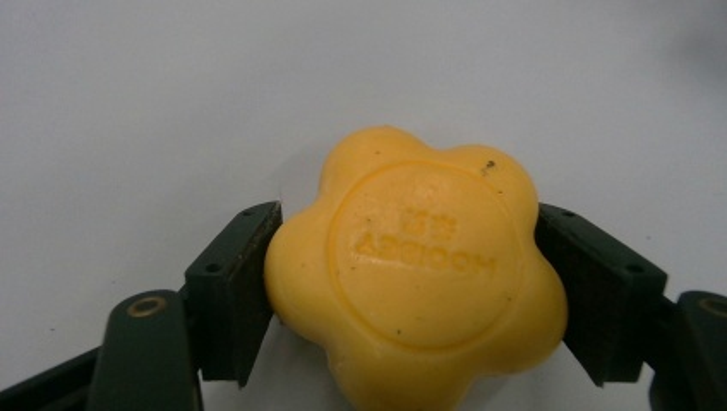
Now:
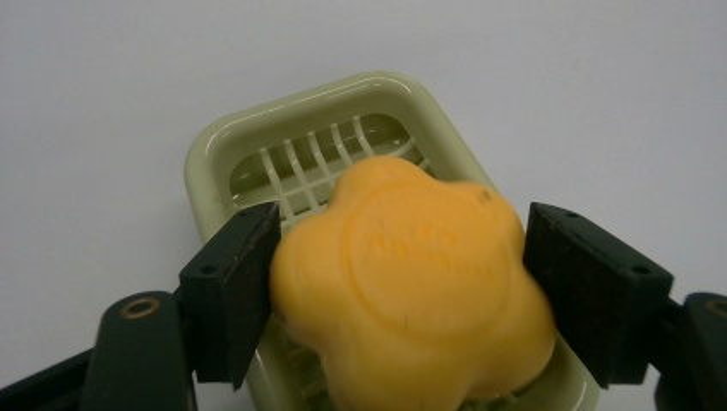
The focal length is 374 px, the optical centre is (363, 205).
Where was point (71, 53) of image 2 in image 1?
out of view
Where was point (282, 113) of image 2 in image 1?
out of view
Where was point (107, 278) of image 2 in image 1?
out of view
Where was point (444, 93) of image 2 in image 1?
out of view
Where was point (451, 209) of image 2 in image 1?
moved
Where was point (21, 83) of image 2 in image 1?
out of view
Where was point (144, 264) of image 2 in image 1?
out of view
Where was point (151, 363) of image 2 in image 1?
on the gripper
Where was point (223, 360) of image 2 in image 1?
on the gripper
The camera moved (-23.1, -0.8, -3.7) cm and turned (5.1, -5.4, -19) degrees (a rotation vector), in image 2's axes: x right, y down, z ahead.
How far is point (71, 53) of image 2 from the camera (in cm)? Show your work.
In image 1: out of view, so can't triangulate
Estimated depth ≈ 16.3 cm
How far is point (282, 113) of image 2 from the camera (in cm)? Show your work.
In image 1: out of view, so can't triangulate
Estimated depth ≈ 12.0 cm
